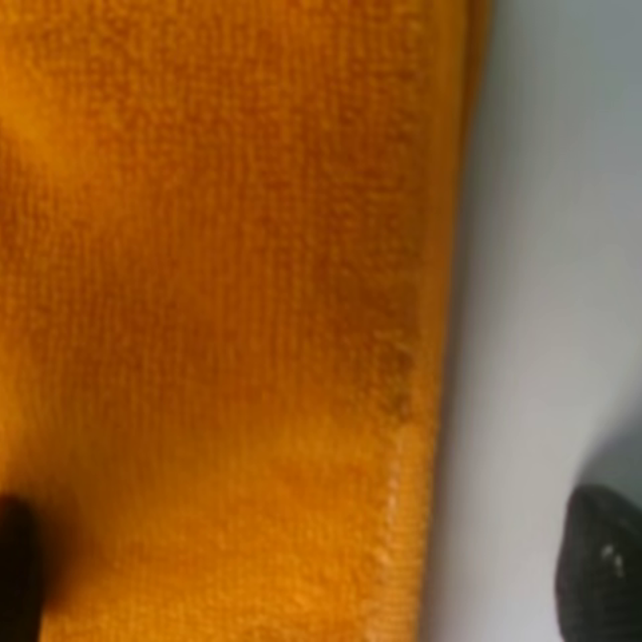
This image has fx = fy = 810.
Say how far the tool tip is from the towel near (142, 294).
1.8in
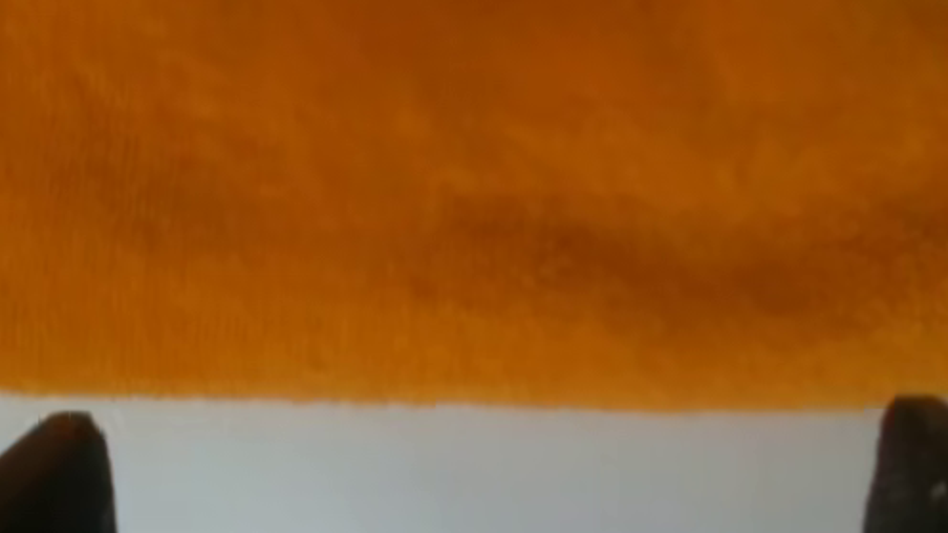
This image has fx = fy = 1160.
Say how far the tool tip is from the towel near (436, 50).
2.7in
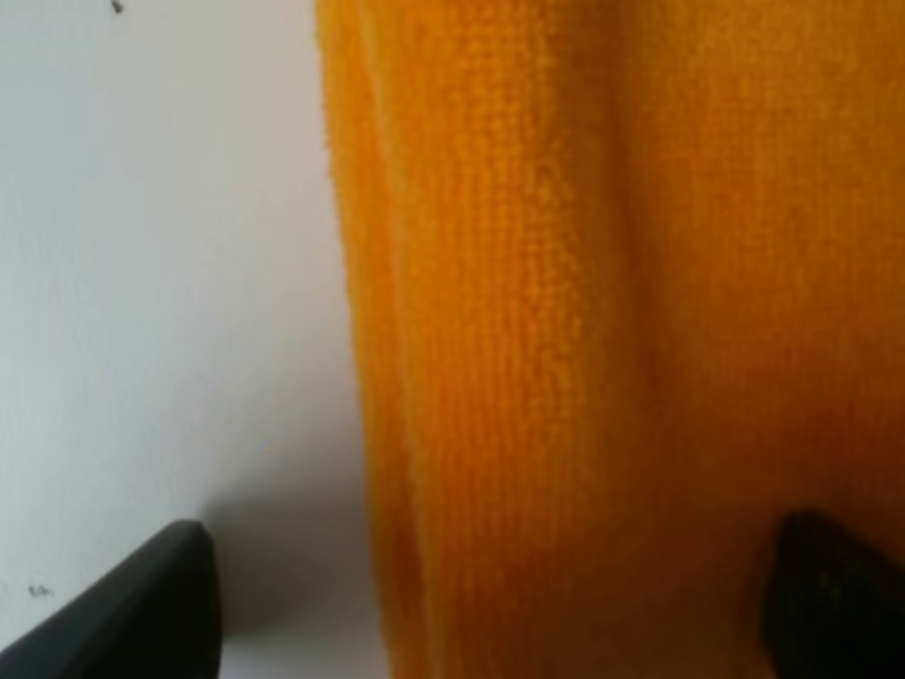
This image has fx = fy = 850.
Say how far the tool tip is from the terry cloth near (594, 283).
1.9in
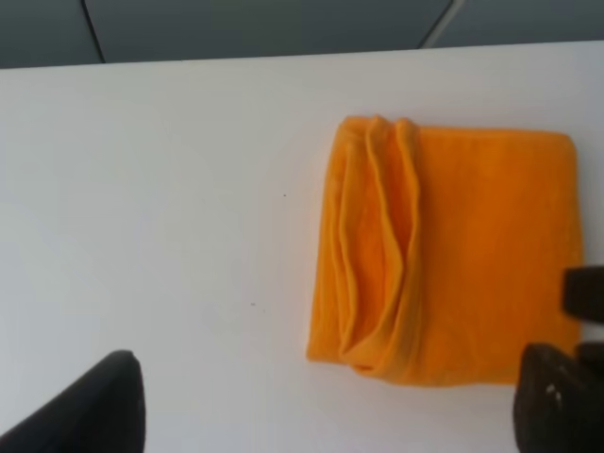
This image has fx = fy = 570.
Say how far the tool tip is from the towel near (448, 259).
10.4in
